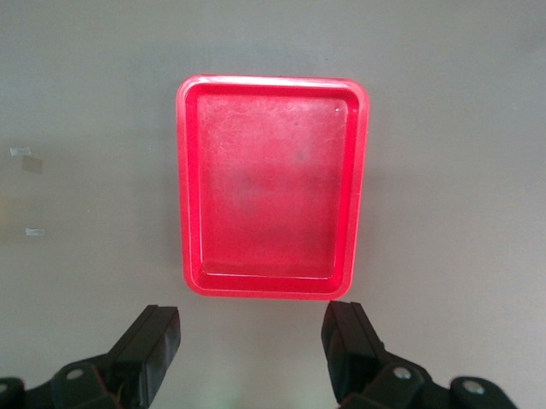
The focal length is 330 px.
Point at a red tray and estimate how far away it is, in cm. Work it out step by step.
Location: (273, 187)
Edge pixels: (267, 298), (273, 76)
Apparent span = √((273 - 267)² + (298 - 76)²) = 222 px
Actual span ≈ 33.4 cm
Distance = focal length · actual span / apparent span = 330 · 33.4 / 222 = 49.6 cm
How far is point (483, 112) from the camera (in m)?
0.474
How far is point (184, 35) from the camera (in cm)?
45.7
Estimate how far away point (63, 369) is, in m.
0.107
